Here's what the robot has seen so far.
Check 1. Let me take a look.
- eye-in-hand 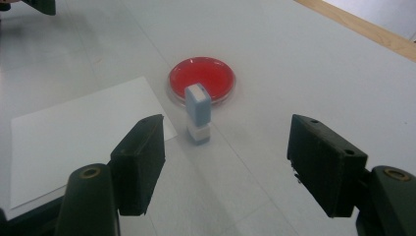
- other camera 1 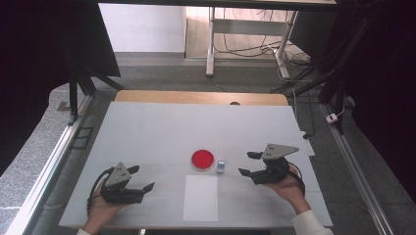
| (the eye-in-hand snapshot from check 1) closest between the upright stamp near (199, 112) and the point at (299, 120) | point at (299, 120) |
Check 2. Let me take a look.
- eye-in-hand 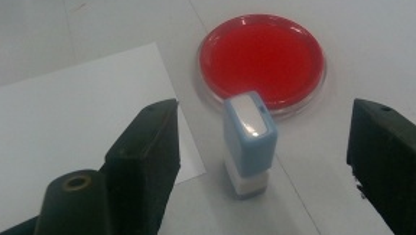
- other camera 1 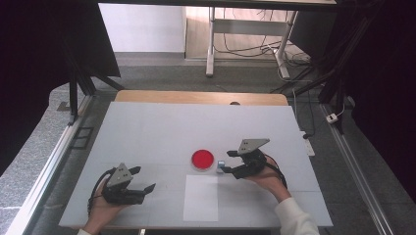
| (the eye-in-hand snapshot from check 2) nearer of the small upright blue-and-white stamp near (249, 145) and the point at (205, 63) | small upright blue-and-white stamp near (249, 145) |
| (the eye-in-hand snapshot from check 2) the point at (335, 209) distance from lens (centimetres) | 15 |
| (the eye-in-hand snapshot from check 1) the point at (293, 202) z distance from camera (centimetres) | 18 |
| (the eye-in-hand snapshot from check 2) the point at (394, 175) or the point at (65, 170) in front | point at (394, 175) |
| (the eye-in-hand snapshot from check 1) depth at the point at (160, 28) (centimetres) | 35 |
